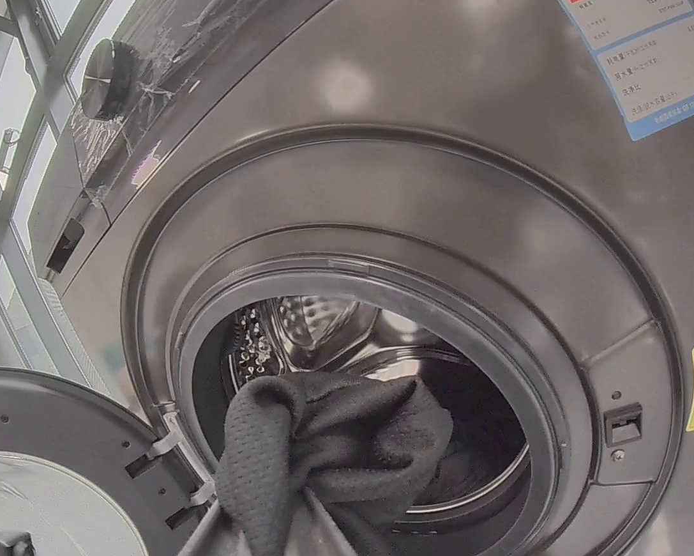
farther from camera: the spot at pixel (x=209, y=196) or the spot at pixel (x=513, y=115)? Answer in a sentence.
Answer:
The spot at pixel (x=209, y=196) is farther.
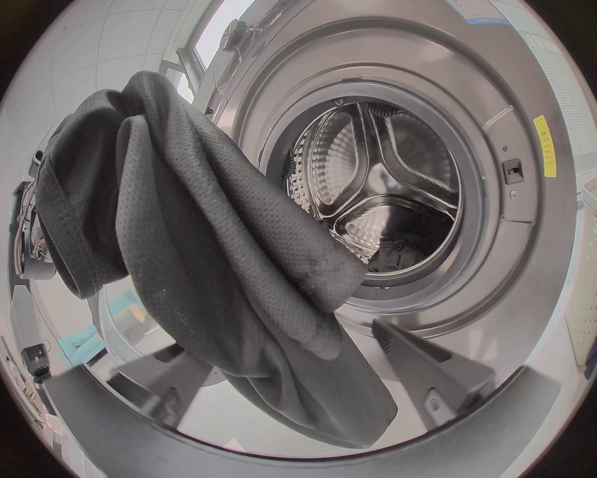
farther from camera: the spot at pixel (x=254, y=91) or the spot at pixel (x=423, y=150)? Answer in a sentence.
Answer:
The spot at pixel (x=423, y=150) is farther.
